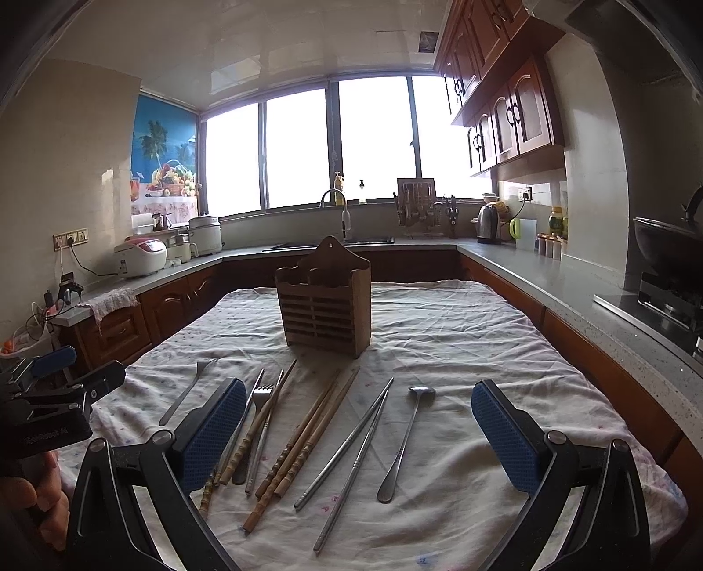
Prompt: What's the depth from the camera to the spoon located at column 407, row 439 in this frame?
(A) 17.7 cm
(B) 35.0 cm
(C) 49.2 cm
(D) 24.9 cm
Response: D

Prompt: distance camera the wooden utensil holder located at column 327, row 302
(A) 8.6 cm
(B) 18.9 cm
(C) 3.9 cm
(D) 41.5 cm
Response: D

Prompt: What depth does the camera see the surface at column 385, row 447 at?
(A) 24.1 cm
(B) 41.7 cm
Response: A

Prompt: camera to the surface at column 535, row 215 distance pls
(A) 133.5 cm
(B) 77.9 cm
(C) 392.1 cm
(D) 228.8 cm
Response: A

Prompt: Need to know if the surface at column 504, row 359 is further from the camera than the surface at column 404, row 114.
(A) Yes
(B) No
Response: B

